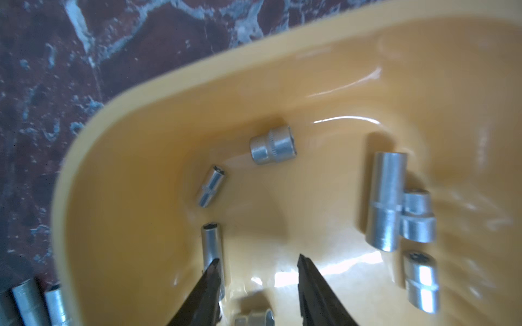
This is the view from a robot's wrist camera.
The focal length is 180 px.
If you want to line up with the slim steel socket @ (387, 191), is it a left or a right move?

Right.

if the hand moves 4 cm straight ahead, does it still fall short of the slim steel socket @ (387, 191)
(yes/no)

No.

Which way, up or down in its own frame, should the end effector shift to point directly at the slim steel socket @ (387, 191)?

Up.

